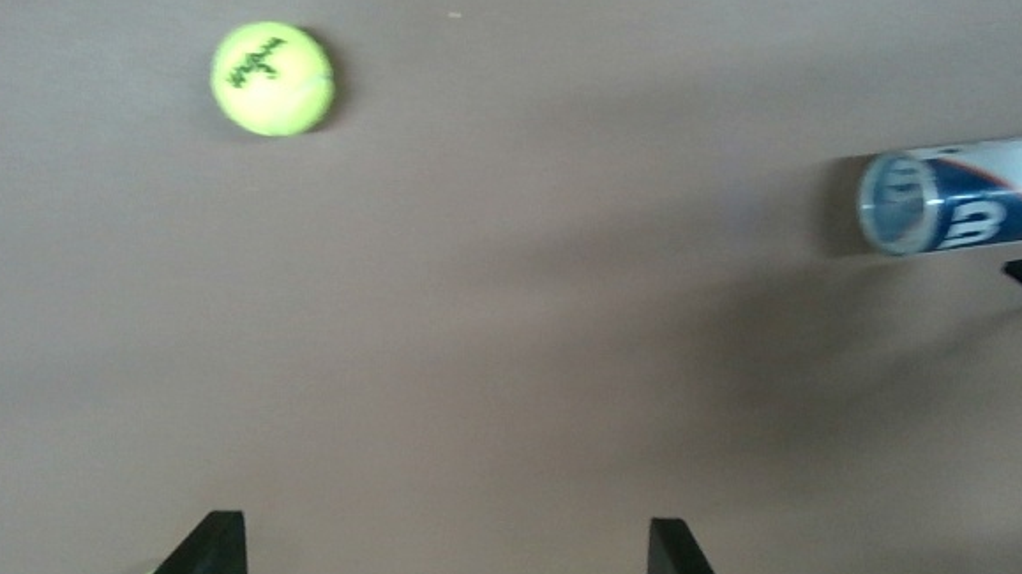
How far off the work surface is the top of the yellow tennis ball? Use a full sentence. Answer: The top of the yellow tennis ball is 6.1 centimetres above the work surface.
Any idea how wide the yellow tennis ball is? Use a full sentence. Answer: In reality, the yellow tennis ball is 7.1 centimetres wide.
